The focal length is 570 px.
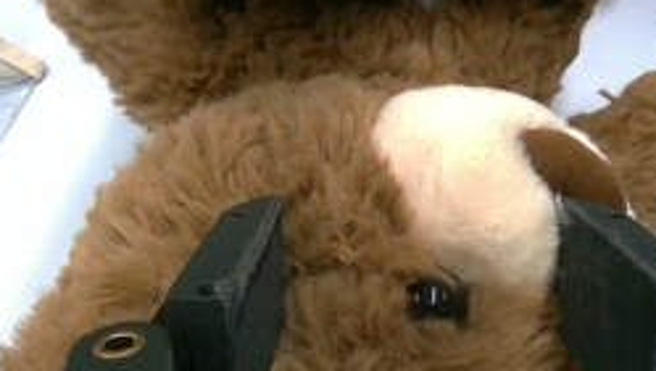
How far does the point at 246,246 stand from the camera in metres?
0.08

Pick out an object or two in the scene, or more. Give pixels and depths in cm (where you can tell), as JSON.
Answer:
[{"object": "black eye", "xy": [436, 298], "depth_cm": 9.6}, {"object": "cream snout", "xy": [462, 167]}]

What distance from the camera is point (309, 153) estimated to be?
11.9cm

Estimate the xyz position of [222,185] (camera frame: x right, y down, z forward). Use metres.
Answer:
(-0.020, 0.000, 0.110)

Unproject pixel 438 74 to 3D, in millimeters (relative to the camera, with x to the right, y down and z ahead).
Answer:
(32, -32, 165)

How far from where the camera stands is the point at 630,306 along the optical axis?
7.4 cm

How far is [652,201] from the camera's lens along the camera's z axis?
0.16 m

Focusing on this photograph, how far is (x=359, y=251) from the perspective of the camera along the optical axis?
0.325ft

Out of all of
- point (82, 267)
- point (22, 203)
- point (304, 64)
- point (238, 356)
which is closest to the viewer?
point (238, 356)

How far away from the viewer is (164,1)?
0.17 m

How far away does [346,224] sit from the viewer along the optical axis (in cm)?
10.0

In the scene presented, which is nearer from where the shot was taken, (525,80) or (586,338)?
(586,338)

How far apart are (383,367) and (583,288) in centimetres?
3.4

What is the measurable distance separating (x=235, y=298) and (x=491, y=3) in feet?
0.43

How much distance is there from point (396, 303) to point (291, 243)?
0.83 inches

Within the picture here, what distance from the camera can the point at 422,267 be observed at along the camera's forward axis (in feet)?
0.35

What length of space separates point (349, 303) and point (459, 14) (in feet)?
0.35
